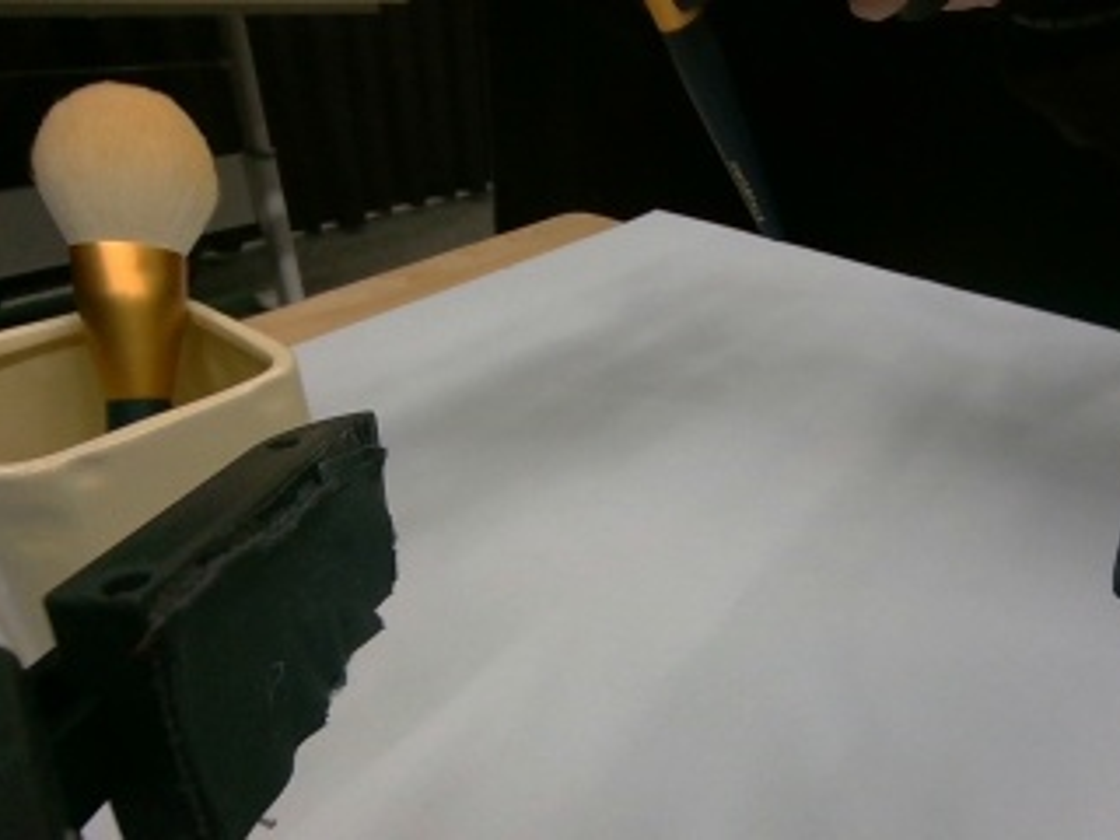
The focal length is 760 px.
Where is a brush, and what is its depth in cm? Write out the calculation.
Pixel: (124, 159)
Endpoints: (98, 82), (177, 354)
Apparent span = sqrt((177 - 98)^2 + (354 - 82)^2) = 283 px
True span ≈ 8.2 cm
Depth = focal length * true span / apparent span = 760 * 8.2 / 283 = 22.0 cm
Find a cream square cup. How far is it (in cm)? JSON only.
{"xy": [57, 484], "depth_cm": 17.2}
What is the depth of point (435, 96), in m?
2.393
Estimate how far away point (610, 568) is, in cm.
30.8
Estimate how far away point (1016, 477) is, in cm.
38.4
